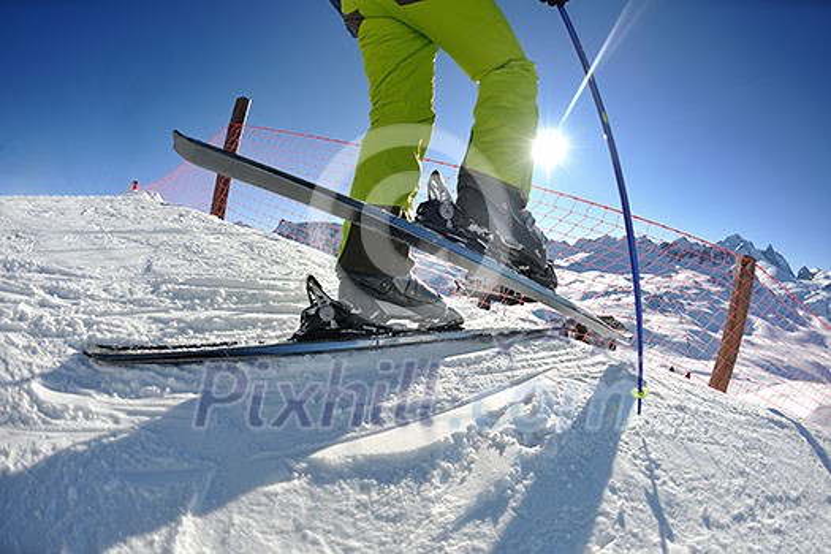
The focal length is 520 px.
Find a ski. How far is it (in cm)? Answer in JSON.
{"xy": [299, 347], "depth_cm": 144.9}
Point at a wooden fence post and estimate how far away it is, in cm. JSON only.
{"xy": [735, 325], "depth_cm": 390.3}
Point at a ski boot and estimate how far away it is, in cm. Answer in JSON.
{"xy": [489, 223], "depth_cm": 152.4}
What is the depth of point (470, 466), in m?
1.138
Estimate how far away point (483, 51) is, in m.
1.480
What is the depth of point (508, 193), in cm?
151.8
